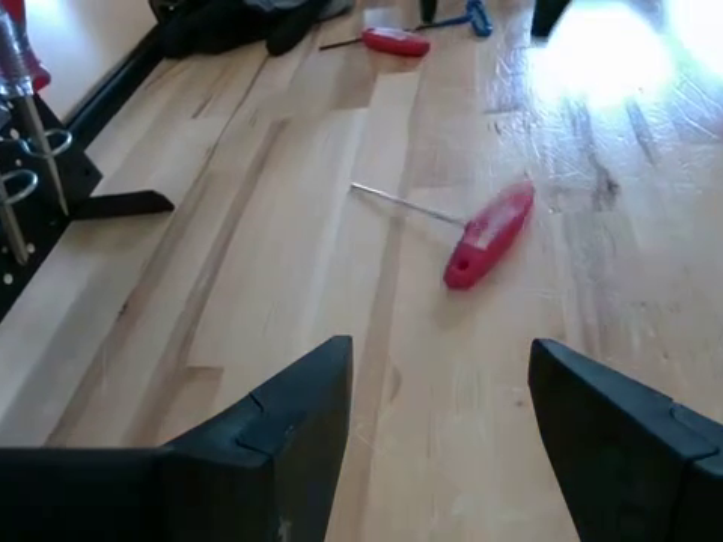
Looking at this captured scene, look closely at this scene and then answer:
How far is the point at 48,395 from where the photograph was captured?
0.283m

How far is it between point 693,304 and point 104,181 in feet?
1.448

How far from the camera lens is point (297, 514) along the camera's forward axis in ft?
0.226

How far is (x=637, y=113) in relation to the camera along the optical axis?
0.335m

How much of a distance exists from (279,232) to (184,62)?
1.143ft

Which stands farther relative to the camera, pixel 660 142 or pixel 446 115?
pixel 446 115

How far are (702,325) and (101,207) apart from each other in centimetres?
40.4

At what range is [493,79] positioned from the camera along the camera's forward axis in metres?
0.406

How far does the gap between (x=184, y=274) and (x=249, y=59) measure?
0.311 metres

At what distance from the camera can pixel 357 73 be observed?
0.461 meters

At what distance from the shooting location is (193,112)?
0.479 m

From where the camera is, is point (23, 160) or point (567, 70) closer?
point (23, 160)

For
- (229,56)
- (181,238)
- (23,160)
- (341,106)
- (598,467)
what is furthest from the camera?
(229,56)

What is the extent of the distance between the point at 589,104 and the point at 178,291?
0.320 meters

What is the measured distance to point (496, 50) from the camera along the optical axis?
0.435 m

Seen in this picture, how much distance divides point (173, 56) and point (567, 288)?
533 millimetres

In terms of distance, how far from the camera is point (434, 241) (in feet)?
0.973

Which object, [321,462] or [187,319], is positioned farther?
[187,319]

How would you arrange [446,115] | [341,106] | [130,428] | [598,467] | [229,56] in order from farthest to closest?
[229,56]
[341,106]
[446,115]
[130,428]
[598,467]

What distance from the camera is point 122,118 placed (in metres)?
0.504

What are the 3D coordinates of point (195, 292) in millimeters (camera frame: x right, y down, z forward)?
(-105, 14, 312)

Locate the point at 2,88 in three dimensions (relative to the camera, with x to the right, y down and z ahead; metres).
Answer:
(-0.179, -0.091, 0.250)

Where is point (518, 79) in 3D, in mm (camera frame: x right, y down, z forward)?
(130, -159, 397)
